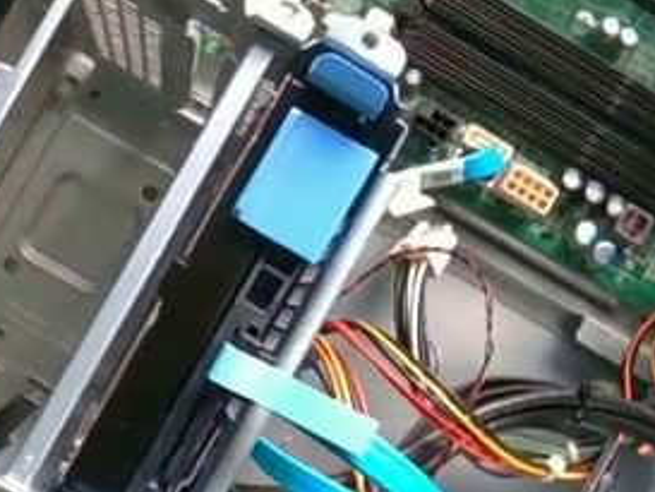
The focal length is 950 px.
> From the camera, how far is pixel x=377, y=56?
7.9 inches
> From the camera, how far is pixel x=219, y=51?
9.8 inches
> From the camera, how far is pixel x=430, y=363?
13.9 inches
